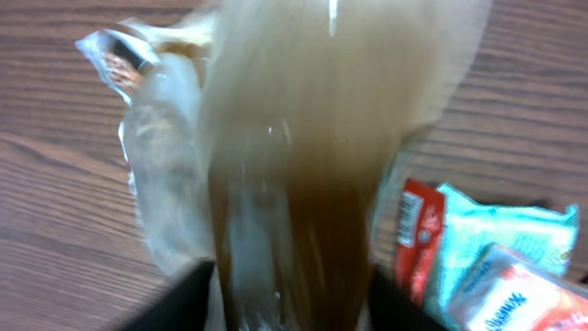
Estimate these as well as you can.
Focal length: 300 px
How far away is the pale teal packet from the hand's fingertips? 0.153 m.
